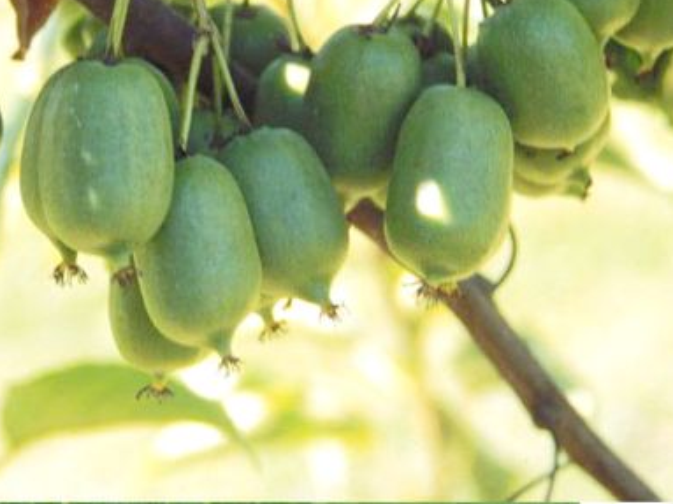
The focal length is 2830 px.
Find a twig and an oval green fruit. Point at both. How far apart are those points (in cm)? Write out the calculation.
Twig: at (176, 55), depth ≈ 44.8 cm
Oval green fruit: at (34, 185), depth ≈ 40.8 cm
Gap across the image ≈ 2.7 cm
Depth gap = 44.8 − 40.8 = 4.0 cm
Straight-line distance = √(gap across the image² + depth gap²) = √(2.7² + 4.0²) = 4.8 cm
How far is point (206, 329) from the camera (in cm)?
39.9
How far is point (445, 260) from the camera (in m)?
0.41
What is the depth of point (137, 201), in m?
0.40
